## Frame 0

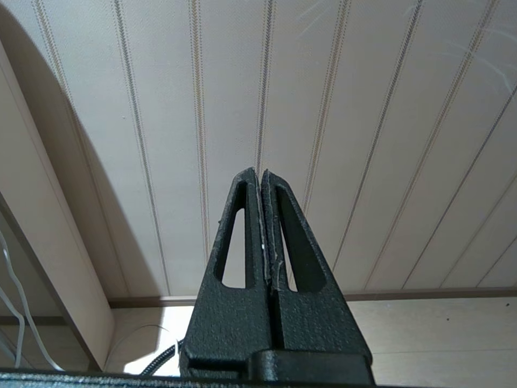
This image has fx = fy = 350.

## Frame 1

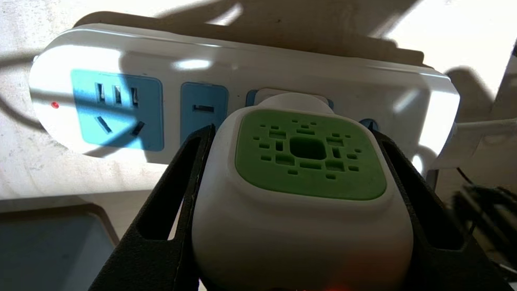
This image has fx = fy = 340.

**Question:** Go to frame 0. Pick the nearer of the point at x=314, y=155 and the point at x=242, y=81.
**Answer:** point at x=242, y=81

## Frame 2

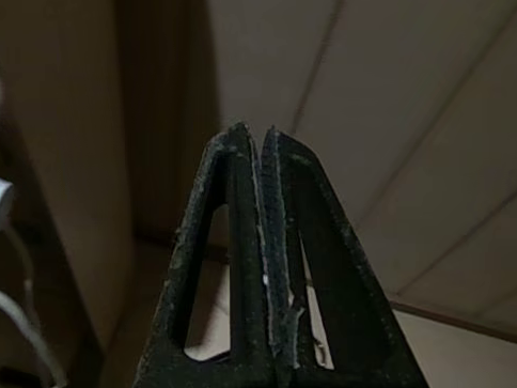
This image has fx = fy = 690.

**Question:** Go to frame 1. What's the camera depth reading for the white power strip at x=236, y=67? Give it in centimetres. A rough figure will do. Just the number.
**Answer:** 13

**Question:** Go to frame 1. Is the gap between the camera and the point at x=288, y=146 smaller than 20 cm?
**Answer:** yes

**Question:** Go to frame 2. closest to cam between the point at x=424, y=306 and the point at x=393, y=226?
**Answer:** point at x=393, y=226

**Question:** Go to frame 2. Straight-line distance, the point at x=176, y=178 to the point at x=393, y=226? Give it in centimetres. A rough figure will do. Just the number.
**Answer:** 28

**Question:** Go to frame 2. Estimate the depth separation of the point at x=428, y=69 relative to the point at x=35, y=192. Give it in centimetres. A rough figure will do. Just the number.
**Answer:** 9

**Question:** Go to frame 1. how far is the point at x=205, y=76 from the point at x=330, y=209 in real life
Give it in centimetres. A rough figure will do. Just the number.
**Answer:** 7

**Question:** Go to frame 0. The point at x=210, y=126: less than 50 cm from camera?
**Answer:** no

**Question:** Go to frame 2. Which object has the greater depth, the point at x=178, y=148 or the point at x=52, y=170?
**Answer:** point at x=178, y=148

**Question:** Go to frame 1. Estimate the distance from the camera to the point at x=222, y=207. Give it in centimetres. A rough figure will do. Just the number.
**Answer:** 8

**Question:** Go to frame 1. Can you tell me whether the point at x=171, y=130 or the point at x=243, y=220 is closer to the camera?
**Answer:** point at x=243, y=220

